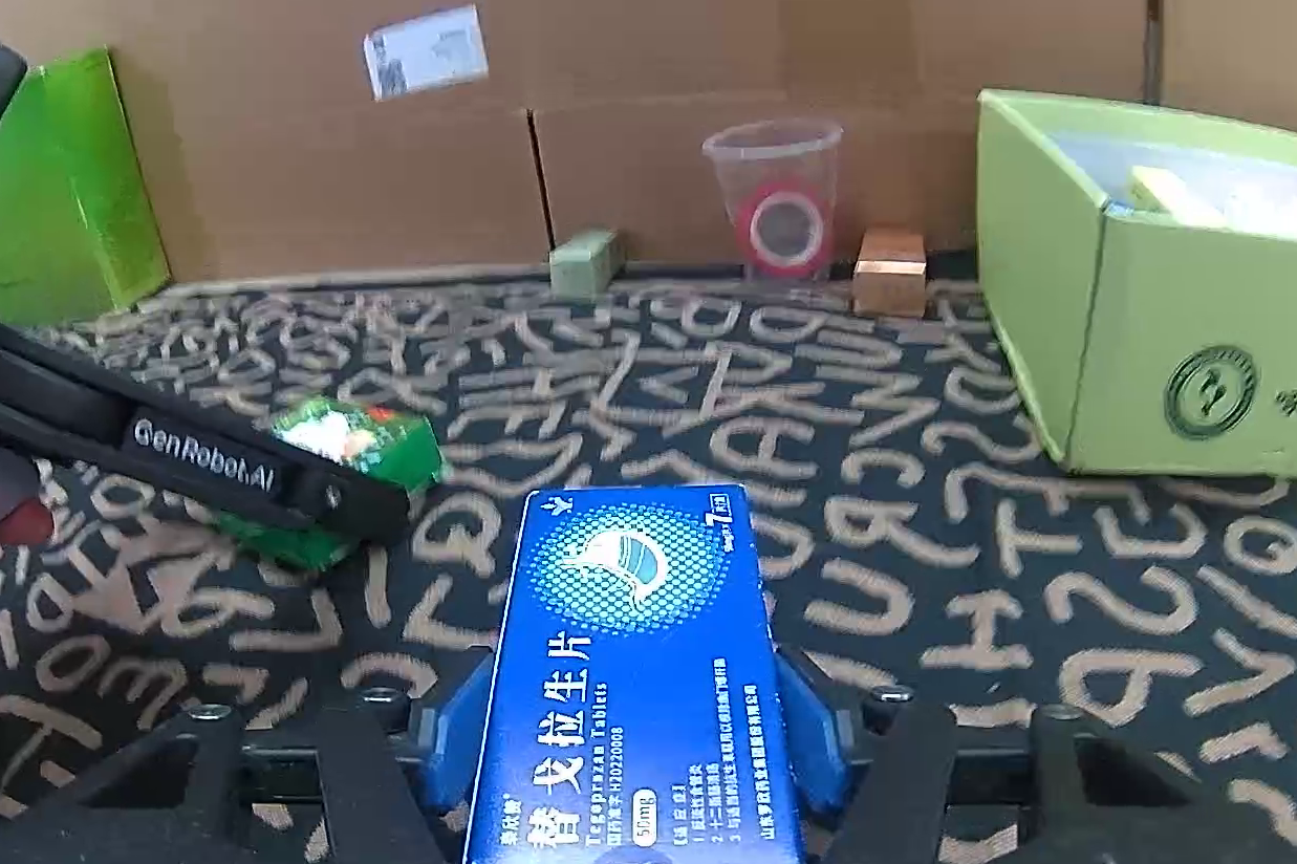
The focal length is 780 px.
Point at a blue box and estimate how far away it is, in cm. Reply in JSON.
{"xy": [636, 731], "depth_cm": 10.0}
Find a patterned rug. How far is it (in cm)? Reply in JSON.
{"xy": [1282, 635], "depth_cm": 14.7}
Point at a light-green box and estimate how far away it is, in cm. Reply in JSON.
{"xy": [1161, 347], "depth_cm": 18.4}
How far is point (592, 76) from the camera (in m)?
0.375
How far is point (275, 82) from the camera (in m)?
0.421
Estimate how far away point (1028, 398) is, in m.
0.249
